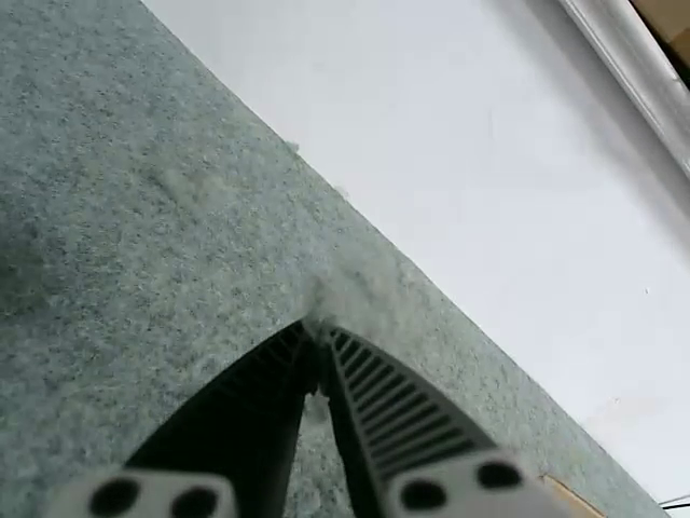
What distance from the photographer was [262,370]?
0.111 meters

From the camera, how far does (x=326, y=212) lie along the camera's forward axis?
42.0 centimetres

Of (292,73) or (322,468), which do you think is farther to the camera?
(292,73)

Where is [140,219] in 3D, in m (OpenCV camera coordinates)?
(-0.109, -0.022, 0.260)

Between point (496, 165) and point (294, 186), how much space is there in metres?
0.177

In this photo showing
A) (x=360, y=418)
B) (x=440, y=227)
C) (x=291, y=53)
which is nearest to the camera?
(x=360, y=418)

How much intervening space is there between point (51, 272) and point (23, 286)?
14mm

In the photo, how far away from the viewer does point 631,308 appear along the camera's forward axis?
483 mm

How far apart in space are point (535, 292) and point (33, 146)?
0.435 metres

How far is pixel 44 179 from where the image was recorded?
0.230 meters

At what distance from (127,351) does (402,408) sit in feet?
0.511

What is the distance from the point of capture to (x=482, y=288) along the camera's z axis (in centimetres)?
49.6

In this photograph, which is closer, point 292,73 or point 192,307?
point 192,307

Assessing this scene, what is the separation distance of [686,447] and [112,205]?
26.04 inches

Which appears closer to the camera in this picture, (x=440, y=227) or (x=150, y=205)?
(x=150, y=205)

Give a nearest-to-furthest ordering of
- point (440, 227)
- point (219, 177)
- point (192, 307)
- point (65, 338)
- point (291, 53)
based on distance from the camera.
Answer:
1. point (65, 338)
2. point (192, 307)
3. point (219, 177)
4. point (291, 53)
5. point (440, 227)

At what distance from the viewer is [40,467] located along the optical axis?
163 mm

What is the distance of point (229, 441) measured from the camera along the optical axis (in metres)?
0.087

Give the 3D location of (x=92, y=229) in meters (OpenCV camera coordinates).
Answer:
(-0.122, -0.015, 0.234)

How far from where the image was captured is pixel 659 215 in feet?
1.402

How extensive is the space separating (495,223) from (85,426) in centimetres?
37.5

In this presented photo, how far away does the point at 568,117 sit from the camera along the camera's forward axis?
0.393 metres

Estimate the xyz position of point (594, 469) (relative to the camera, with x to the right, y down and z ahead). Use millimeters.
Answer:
(272, 229, 532)
